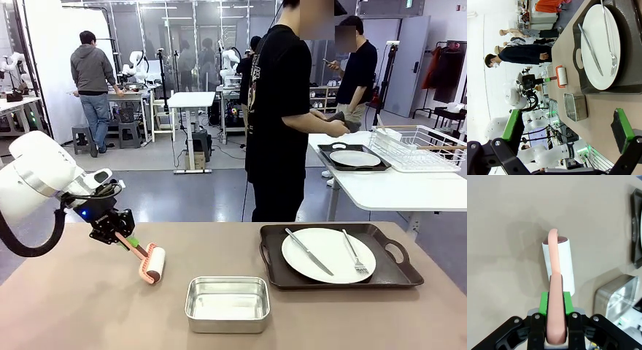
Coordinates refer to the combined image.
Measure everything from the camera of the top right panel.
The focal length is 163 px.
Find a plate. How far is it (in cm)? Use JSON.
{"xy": [600, 47], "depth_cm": 48.9}
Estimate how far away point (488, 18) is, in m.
4.129
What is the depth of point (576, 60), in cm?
74.7
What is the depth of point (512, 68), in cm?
438.0
